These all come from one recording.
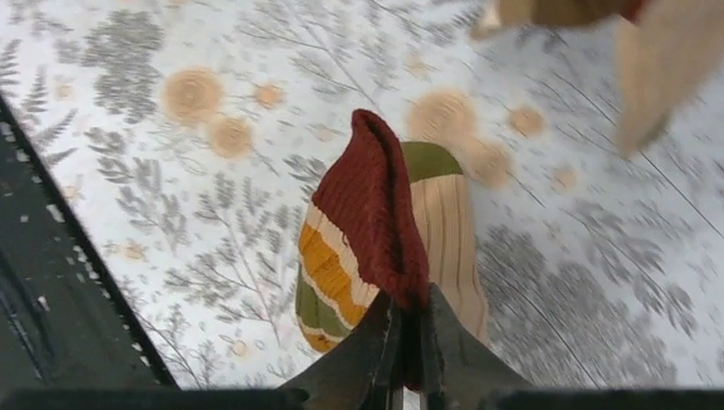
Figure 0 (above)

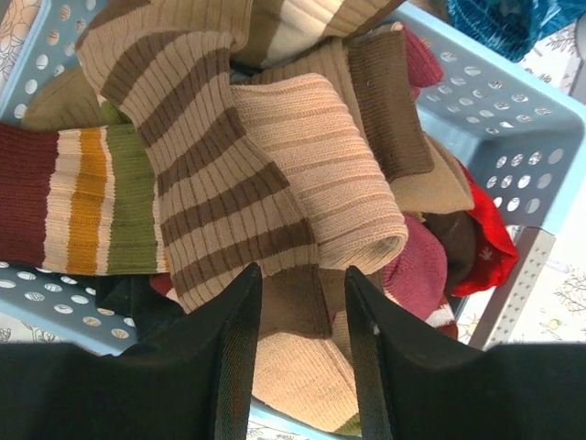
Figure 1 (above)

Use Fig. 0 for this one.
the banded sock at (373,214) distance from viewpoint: 135 mm
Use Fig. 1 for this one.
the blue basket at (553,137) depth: 207 mm
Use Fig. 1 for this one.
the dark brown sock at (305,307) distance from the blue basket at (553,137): 167 mm
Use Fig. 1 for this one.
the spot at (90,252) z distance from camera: 206 mm
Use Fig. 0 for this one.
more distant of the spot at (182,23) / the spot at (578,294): the spot at (182,23)
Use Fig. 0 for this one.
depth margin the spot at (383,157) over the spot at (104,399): 114 mm
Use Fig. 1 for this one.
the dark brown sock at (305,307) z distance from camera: 153 mm
